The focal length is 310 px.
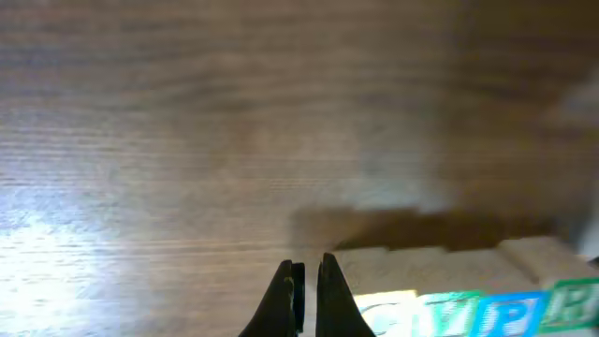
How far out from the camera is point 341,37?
114mm

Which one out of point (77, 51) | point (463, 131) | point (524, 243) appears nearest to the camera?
point (77, 51)

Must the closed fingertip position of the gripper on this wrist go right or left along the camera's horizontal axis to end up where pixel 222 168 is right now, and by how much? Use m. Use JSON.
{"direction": "left", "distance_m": 0.031}

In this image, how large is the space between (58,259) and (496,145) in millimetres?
197

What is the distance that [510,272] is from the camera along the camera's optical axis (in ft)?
0.447

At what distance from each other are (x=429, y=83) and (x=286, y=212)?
80 millimetres

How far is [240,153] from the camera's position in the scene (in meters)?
0.122

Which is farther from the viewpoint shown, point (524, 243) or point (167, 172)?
point (524, 243)

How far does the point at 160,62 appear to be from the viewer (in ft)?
0.356

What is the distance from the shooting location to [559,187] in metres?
0.147

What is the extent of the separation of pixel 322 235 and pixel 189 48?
0.094m

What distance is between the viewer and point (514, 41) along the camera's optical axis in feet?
0.395

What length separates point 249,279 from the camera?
142mm

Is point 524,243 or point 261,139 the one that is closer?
point 261,139

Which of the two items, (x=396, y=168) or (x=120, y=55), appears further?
(x=396, y=168)

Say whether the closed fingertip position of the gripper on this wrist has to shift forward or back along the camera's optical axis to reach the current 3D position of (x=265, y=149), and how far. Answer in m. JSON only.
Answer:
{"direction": "forward", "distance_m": 0.028}

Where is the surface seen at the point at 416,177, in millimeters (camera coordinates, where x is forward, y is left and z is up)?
(135, -51, -4)

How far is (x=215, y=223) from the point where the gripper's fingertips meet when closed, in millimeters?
51

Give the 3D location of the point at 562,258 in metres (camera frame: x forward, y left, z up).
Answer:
(0.140, -0.123, -0.042)

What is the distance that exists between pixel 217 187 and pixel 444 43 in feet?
0.351

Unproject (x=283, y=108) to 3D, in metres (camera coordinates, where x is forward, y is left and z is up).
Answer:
(0.119, 0.007, 0.024)

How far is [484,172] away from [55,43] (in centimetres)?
17.8

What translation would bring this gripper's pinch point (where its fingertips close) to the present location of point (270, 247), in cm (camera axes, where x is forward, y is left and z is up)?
(4.3, 1.3, -0.2)

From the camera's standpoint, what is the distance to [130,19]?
104mm

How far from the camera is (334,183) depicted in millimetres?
131

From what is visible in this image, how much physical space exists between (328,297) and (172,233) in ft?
0.277

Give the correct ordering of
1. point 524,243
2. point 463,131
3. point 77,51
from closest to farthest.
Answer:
1. point 77,51
2. point 463,131
3. point 524,243
